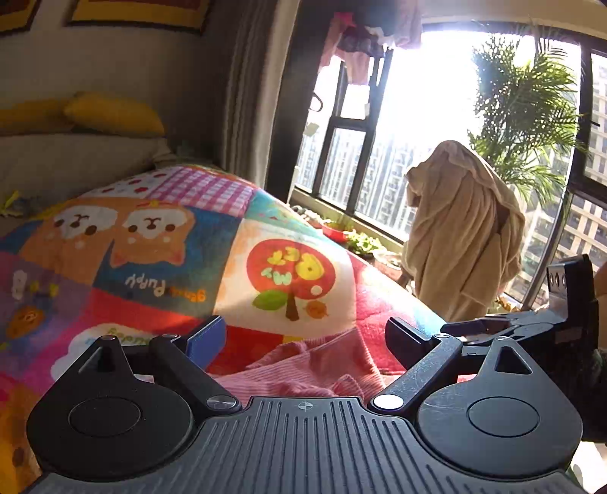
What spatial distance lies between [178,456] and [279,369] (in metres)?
0.256

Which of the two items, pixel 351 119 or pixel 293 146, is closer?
pixel 293 146

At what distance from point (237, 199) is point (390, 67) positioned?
7.274 ft

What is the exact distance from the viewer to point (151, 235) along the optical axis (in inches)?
15.37

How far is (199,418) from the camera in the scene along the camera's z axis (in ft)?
0.205

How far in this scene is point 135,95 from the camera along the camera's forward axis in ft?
2.800

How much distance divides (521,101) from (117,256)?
76.83 inches

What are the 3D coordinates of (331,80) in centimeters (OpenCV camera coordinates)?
(26.8, -166.2, 236.9)

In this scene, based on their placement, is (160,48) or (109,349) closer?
(109,349)

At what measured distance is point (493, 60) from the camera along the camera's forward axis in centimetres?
114.8

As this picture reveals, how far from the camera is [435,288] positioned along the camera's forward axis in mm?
898

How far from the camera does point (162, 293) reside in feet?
1.135

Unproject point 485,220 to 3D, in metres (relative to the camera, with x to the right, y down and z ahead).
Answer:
(0.584, -0.104, 0.771)

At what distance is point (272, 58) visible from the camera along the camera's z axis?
73.4 cm

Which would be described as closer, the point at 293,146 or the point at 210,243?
the point at 210,243

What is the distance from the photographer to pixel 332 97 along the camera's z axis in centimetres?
244.8

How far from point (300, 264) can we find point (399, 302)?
0.165 meters

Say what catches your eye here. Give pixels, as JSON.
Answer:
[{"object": "window", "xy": [417, 125]}]
